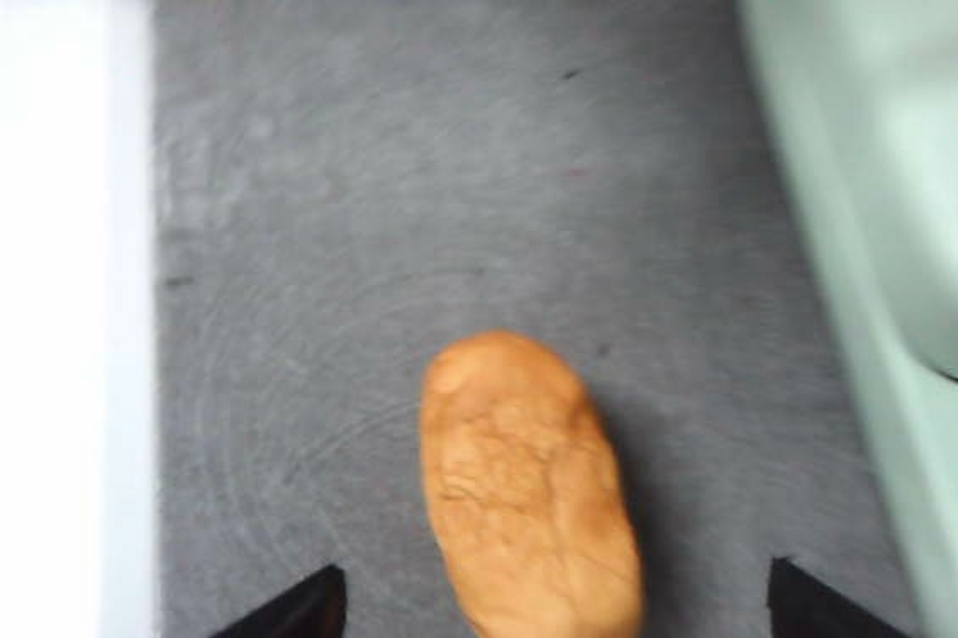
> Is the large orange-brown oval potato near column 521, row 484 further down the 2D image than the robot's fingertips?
no
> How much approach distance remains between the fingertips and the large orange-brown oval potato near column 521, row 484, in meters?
0.06 meters
